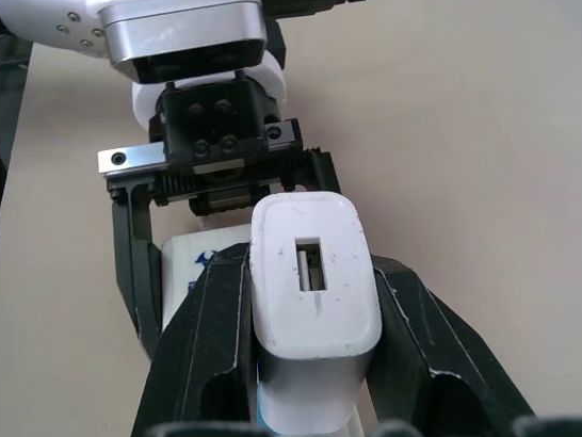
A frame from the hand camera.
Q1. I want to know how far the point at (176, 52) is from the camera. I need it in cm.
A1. 10.5 cm.

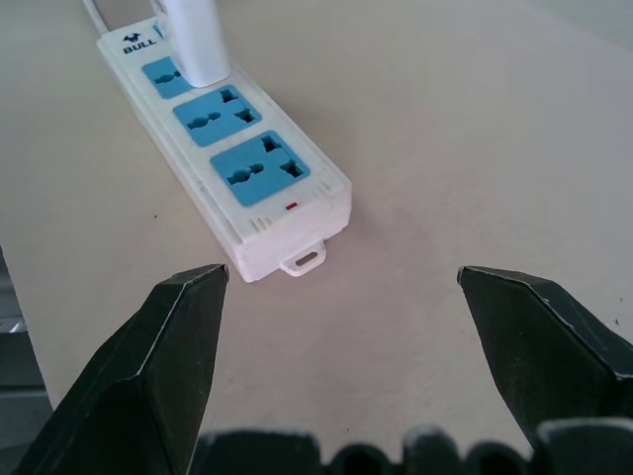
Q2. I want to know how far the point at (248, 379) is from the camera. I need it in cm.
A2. 15.7 cm.

